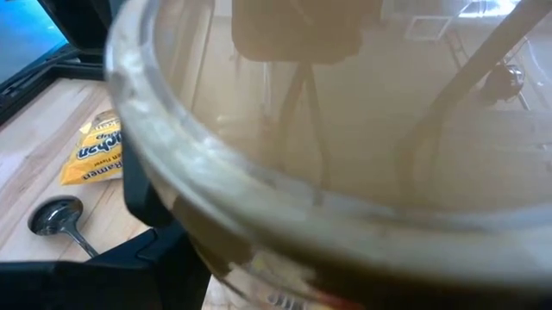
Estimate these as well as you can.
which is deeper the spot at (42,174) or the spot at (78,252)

spot at (42,174)

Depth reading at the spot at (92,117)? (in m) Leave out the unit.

0.385

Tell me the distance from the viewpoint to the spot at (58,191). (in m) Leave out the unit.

0.293

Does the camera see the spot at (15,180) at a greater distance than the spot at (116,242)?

Yes.

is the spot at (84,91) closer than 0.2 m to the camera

No.

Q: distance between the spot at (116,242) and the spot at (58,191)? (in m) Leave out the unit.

0.099

